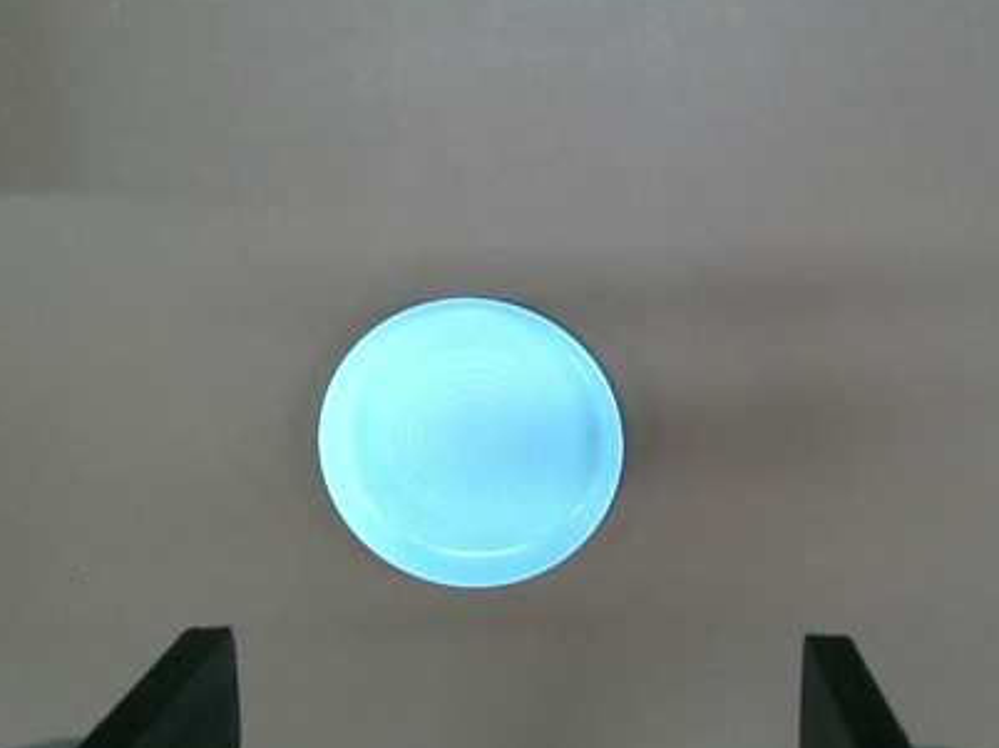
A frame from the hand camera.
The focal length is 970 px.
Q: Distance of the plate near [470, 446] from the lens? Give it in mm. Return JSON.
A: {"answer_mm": 601}
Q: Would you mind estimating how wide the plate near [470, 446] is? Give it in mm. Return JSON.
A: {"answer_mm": 188}
